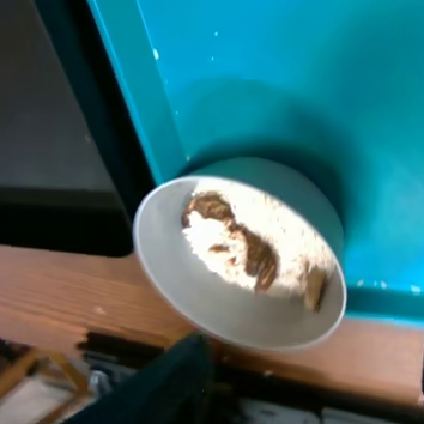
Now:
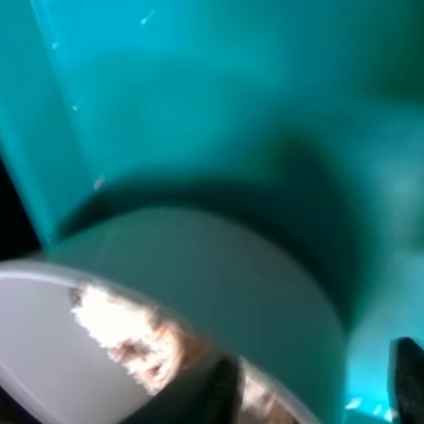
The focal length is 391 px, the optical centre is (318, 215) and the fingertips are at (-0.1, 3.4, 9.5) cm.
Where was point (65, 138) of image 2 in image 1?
[174, 131]
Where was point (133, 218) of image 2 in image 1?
[216, 167]
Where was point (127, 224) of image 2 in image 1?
[214, 166]
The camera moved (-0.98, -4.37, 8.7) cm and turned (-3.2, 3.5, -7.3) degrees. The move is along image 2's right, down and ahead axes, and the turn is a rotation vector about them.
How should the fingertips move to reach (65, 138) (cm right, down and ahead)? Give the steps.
Match in image 1: (174, 131)
Lens distortion: small
With the camera's turn undone = (174, 131) rotated by (3.2, -3.5, 7.3) degrees = (158, 86)
Disparity in x = 158 − 65 = 93 px
Pixels from centre = 158 − 318 = -160 px
Depth = (focal length × move right − pixels from centre × move ahead) / disparity = (391 × (-0.98) − (-160) × 8.7) / 93 = (-383.18 − (-1392)) / 93 = 1008.82 / 93 = 10.8 cm
Right of the camera ≈ -7.1 cm
Down from the camera ≈ -2.2 cm
Offset = (right, down, depth) − fingertips = (-7.1, -2.2, 10.8) − (-0.1, 3.4, 9.5) = (-7.0, -5.6, 1.3) cm
Is that point where the fingertips would close? no
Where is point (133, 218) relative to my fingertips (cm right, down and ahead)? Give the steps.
Match in image 1: (216, 167)
Lens distortion: small
With the camera's turn undone = (216, 167) rotated by (3.2, -3.5, 7.3) degrees = (198, 129)
Disparity in y = 129 − 218 = -89 px
Pixels from centre = 129 − 215 = -86 px
Depth = (focal length × move down − pixels from centre × move ahead) / disparity = (391 × (-4.37) − (-86) × 8.7) / (-89) = (-1708.67 − (-748.2)) / (-89) = -960.47 / (-89) = 10.8 cm
Right of the camera = (x − centre x) × depth / focal length = (133 − 318) × 10.8 / 391 = -5.1 cm
Down from the camera = (y − centre y) × depth / focal length = (218 − 215) × 10.8 / 391 = 0.1 cm
Offset = (right, down, depth) − fingertips = (-5.1, 0.1, 10.8) − (-0.1, 3.4, 9.5) = (-5.0, -3.3, 1.3) cm
Is that point where the fingertips would close? no
